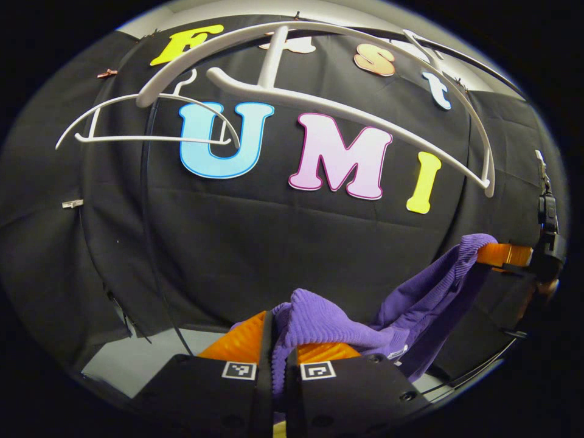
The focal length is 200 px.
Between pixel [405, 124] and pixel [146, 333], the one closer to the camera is pixel [405, 124].
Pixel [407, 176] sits 61 cm from the camera.
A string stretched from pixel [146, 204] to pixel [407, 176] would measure 81 cm.
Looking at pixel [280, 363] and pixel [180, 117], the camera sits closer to pixel [280, 363].
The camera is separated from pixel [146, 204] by 35 cm.
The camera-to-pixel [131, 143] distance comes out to 49 cm.
